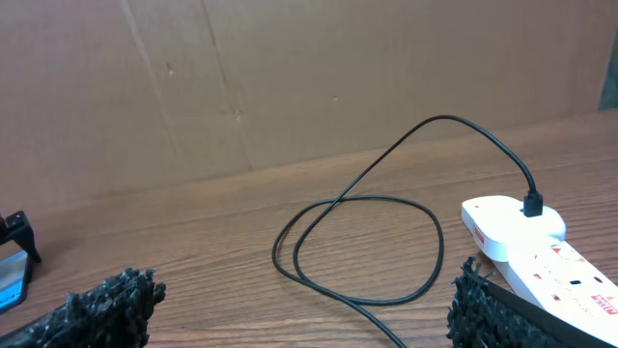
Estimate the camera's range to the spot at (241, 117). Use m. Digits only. 0.612
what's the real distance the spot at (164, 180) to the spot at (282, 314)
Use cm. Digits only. 48.1
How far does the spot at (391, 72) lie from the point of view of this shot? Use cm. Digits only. 56.3
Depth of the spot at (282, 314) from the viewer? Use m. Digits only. 0.315
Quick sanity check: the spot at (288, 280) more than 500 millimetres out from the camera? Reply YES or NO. NO.
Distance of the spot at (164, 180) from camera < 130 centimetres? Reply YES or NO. YES.
